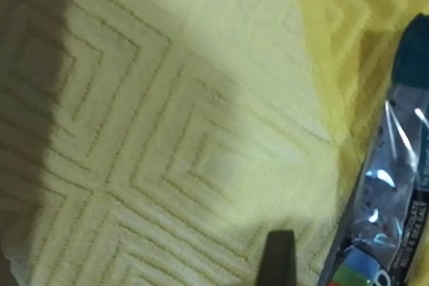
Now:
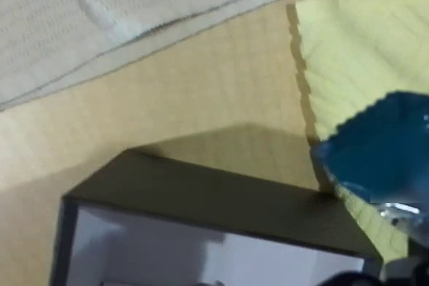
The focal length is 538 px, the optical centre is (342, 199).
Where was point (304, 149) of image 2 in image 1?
out of view
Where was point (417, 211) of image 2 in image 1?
moved
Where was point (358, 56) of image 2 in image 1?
out of view
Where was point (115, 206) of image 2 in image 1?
out of view
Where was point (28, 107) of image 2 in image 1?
out of view
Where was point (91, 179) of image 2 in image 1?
out of view
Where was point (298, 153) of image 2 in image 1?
out of view
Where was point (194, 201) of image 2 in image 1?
out of view
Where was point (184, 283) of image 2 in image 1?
out of view
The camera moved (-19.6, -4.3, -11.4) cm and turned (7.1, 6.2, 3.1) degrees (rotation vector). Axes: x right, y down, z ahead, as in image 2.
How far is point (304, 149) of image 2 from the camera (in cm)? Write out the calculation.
Same point in image 1: out of view, so can't triangulate
Depth by eye ~ 30.9 cm
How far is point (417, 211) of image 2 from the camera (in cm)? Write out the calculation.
Same point in image 1: it moved, so can't triangulate
Depth by eye ~ 13.0 cm
